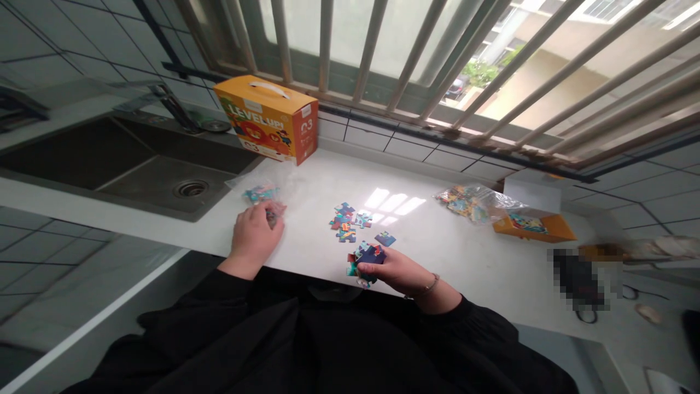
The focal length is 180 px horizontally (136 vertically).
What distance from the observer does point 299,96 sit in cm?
42.4

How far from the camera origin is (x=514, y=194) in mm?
570

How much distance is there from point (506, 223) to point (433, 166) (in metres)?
0.323

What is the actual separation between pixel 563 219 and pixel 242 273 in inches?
35.97

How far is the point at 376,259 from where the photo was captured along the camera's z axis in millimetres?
326

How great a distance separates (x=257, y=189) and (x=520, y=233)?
2.645ft

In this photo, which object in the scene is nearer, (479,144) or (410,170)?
(479,144)

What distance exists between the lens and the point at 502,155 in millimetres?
534

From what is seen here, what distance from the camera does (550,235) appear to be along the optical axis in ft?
1.817

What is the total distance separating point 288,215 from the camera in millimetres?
447

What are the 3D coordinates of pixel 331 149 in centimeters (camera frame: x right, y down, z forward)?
(-8.4, -23.4, 63.0)

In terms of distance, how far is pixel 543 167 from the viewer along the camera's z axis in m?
0.547

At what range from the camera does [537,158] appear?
51.5cm

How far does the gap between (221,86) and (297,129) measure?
0.625 ft

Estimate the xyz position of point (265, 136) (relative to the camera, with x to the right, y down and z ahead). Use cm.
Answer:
(-24.1, -22.1, 47.4)

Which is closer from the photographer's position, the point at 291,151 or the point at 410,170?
the point at 291,151

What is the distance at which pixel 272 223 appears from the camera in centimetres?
42.5

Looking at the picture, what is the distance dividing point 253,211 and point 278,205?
5.6cm

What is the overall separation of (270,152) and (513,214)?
82.0cm

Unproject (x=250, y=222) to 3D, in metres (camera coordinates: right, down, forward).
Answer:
(-0.205, 0.065, 0.345)
